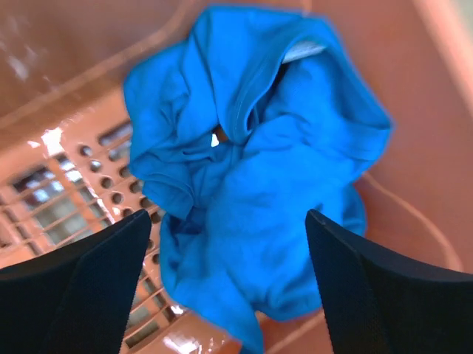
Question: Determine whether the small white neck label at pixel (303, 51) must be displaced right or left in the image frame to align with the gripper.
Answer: Left

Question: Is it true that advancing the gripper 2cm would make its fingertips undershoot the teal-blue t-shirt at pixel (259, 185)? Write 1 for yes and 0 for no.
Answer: 1

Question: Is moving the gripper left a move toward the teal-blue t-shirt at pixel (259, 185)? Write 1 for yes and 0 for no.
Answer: 0

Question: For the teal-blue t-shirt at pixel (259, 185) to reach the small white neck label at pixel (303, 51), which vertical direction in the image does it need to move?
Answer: Up

